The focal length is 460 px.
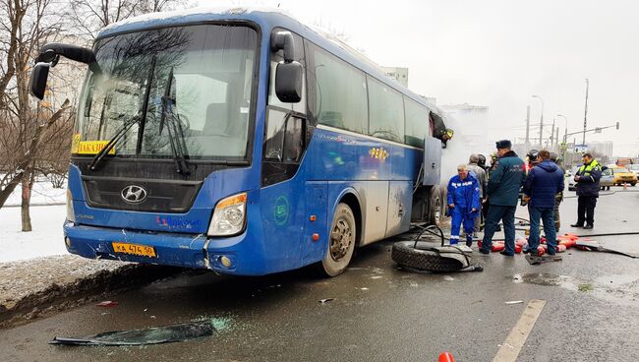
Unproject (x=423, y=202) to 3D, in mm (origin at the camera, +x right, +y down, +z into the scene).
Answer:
(2300, 469, 10234)

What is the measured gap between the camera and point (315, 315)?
15.8ft

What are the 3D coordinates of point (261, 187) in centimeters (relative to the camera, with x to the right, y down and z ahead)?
(-56, 6, 452)

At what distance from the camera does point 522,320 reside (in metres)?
4.66

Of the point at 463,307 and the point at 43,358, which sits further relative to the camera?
the point at 463,307

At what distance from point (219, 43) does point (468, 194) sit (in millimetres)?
5582

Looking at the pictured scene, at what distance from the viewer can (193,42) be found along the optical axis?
484 centimetres

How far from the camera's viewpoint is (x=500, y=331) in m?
4.34

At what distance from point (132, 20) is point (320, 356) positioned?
4.22 m

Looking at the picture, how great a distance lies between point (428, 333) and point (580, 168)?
10.0 metres

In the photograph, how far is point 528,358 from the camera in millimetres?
3705

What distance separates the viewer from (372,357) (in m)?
3.76

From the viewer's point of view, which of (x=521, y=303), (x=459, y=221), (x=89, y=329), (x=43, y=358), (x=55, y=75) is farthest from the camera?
(x=55, y=75)

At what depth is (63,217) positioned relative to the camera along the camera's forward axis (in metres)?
16.2

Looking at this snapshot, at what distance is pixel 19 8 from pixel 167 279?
6.55 meters

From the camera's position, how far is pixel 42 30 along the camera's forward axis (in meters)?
9.78

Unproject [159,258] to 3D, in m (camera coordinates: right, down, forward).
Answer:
(-1.57, 0.76, 4.55)

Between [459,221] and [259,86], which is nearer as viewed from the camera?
[259,86]

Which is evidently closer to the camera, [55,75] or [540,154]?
[540,154]

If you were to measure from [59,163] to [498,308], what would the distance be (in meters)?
8.92

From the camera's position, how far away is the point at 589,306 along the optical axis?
514 centimetres

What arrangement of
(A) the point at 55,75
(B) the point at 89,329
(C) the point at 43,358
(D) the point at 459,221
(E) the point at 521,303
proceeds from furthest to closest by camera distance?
(A) the point at 55,75
(D) the point at 459,221
(E) the point at 521,303
(B) the point at 89,329
(C) the point at 43,358

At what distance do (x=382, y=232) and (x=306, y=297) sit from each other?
2.60 metres
